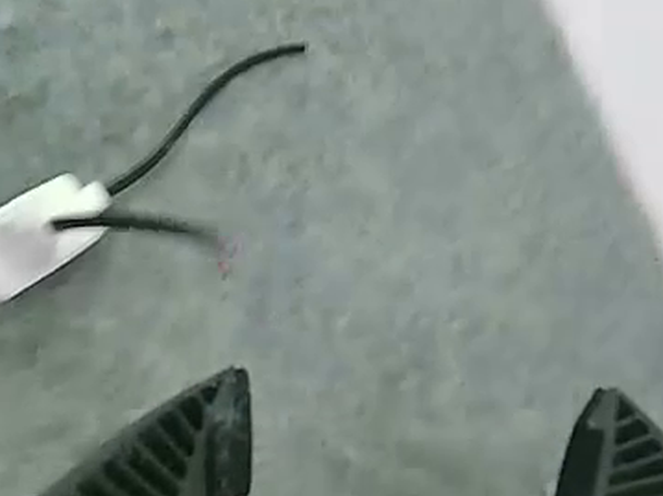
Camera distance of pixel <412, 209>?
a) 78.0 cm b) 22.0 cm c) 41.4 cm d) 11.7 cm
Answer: c
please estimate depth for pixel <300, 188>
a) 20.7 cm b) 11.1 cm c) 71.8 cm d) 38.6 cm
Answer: d
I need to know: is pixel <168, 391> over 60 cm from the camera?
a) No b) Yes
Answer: a
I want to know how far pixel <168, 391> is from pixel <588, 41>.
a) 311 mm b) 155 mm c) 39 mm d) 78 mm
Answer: a
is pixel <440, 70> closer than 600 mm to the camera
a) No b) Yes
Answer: b
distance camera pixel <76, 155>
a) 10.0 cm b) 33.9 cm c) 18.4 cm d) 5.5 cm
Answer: b
